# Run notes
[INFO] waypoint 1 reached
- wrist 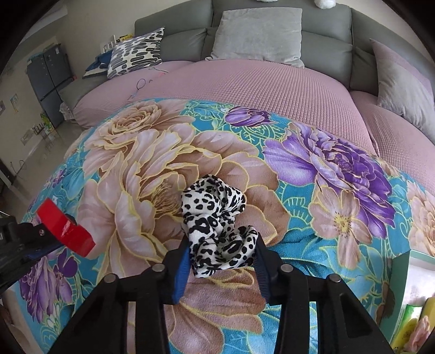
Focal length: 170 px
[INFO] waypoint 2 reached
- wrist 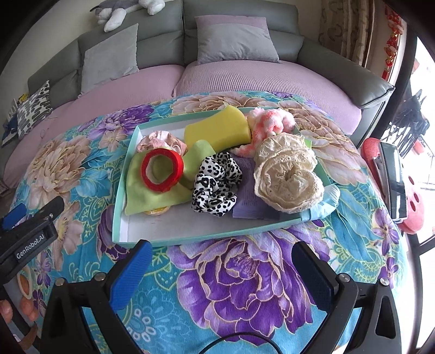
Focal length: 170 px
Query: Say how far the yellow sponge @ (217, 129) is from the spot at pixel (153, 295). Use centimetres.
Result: Approximately 23.1 cm.
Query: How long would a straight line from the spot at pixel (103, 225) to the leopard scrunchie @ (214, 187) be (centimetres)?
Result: Around 17.8 cm.
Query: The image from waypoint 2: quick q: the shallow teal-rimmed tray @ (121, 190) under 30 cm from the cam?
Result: yes
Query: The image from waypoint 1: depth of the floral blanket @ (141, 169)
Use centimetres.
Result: That's 19.2 cm.
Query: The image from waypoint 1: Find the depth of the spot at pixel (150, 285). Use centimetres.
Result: Maybe 6.3 cm.
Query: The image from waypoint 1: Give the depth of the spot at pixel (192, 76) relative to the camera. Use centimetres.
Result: Its depth is about 40.8 cm.
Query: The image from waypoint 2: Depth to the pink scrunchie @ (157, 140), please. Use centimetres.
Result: 20.8 cm from the camera.
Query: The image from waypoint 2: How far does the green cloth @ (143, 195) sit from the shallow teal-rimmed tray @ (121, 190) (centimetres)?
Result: roughly 4.2 cm
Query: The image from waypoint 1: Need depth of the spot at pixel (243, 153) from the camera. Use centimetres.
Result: About 19.5 cm.
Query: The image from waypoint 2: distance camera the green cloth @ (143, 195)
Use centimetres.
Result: Looks like 19.9 cm.
